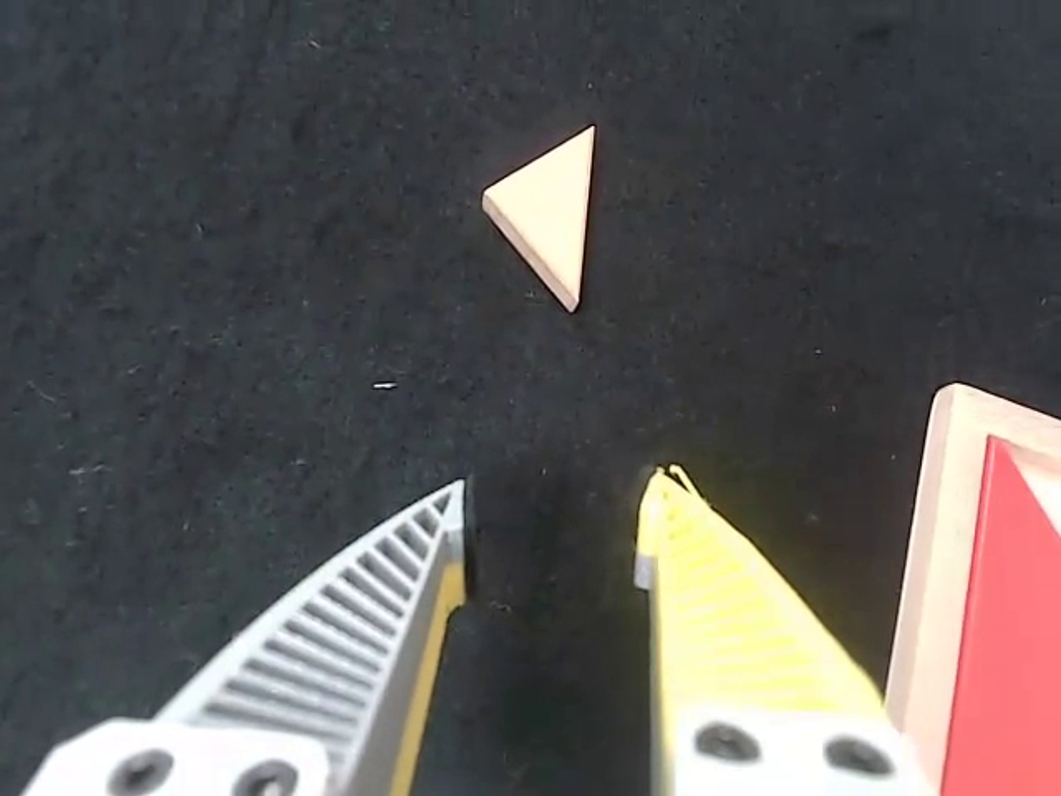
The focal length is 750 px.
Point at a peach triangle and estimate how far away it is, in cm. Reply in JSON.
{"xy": [546, 214], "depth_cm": 18.1}
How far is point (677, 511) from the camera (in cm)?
13.4
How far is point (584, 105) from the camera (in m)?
0.197
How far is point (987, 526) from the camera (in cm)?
16.8
